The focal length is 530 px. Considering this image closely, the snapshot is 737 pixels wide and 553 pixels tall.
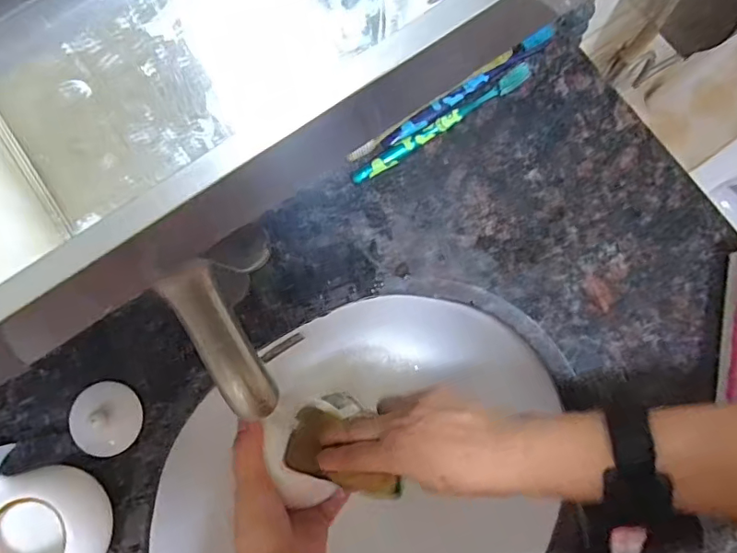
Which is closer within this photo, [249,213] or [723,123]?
[249,213]

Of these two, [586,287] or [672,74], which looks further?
[672,74]

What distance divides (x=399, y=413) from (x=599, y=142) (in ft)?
1.004

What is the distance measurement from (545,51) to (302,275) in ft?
0.996

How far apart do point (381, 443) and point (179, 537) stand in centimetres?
22.6

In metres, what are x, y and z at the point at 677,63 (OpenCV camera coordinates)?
(0.790, -0.544, 1.359)

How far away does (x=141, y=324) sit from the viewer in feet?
1.437

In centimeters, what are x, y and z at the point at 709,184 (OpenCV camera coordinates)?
(98.8, -26.7, 154.1)

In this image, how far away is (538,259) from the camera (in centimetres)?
45.8

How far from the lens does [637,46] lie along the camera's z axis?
0.829 m

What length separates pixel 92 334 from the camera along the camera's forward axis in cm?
43.7

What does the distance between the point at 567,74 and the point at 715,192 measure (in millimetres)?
1348

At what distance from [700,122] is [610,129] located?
120.0cm

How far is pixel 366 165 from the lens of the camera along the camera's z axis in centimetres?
46.7

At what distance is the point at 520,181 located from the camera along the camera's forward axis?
471 mm

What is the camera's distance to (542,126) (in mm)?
481

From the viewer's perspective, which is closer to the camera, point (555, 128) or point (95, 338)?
point (95, 338)

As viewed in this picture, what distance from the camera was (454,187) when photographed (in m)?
0.468

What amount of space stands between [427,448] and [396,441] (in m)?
0.021

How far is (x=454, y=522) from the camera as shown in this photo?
20.52 inches

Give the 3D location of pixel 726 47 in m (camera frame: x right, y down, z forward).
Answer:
(0.852, -0.546, 1.267)
